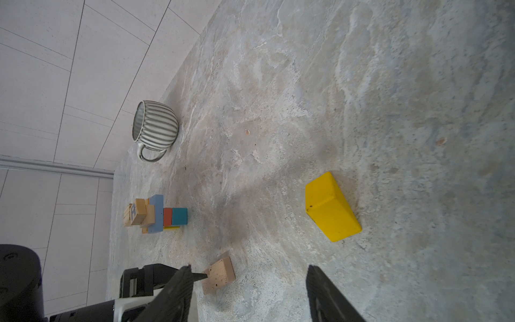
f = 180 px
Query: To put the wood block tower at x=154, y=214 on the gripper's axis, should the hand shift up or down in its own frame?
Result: down
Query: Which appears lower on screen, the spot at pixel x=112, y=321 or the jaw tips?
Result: the spot at pixel x=112, y=321
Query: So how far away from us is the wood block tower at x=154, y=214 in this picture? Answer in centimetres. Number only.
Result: 30.8
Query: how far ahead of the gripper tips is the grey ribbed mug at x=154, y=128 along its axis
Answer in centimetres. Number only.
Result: 31.6
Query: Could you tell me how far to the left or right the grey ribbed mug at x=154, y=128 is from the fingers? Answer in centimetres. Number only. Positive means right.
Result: -19.0
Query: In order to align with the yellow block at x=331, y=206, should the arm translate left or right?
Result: right
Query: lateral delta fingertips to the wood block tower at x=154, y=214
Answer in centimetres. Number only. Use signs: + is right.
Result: -15.5
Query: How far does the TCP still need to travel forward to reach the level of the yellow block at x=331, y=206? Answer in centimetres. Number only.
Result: 6.2
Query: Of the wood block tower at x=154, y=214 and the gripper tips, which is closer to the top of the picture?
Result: the wood block tower at x=154, y=214
